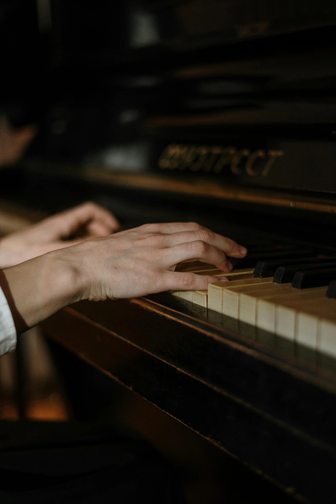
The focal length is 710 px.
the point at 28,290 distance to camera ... 26 in.
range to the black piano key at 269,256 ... 27 in.
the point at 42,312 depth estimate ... 26 in.
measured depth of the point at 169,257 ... 25 in.
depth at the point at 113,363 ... 28 in.
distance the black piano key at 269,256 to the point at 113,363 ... 7 in.
